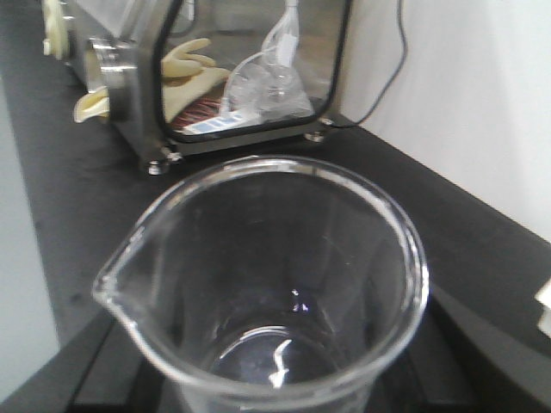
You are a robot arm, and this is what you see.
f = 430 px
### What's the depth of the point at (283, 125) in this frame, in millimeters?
That's 855 mm.

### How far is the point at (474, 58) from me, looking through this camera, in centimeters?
Roughly 75.4 cm.

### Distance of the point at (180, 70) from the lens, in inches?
38.0 in or so.

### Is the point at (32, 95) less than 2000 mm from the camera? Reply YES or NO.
YES

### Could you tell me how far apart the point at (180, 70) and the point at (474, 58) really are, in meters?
Roughly 0.604 m.

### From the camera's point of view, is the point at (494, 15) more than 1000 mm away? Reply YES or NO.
NO

